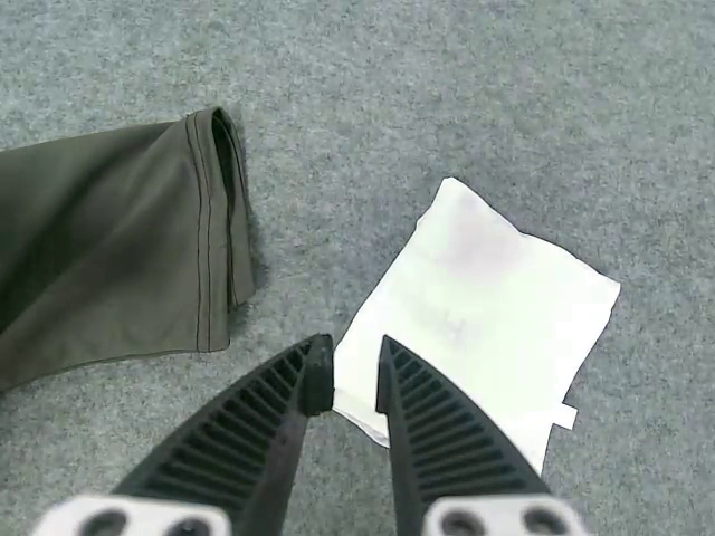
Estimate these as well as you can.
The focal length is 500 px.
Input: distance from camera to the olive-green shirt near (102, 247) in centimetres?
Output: 30.7 cm.
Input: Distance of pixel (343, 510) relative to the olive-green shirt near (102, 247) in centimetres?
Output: 21.9 cm.
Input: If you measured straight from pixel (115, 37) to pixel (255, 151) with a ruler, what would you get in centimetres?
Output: 12.3 cm.
